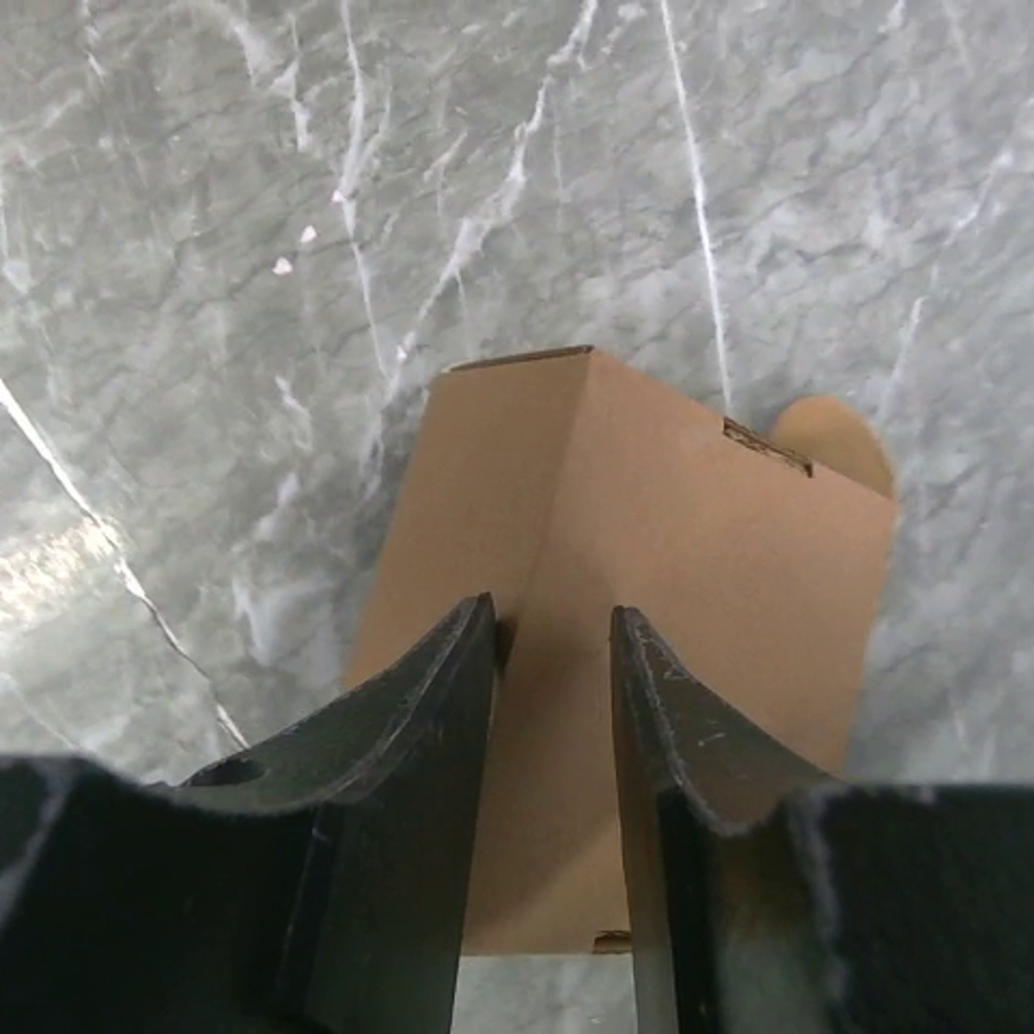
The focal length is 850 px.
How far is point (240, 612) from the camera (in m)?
0.205
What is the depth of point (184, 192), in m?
0.202
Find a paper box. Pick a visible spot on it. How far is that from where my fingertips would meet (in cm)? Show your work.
Where the fingertips would meet: pixel (551, 622), depth ≈ 14.9 cm
Paper box: pixel (571, 490), depth ≈ 14.5 cm
Forward = object depth − fingertip depth = 14.5 − 14.9 = -0.4 cm
Right of the fingertips ≈ 0.4 cm
Down from the fingertips ≈ -2.3 cm
Distance = √(forward² + right² + down²) = √((-0.4)² + 0.4² + (-2.3)²) = 2.4 cm
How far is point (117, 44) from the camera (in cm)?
19.7
